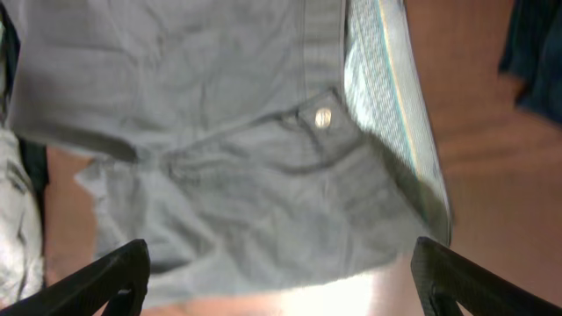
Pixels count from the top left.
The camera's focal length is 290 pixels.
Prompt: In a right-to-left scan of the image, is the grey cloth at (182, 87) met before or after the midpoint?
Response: After

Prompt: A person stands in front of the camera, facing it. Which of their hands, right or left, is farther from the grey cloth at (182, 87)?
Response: Left

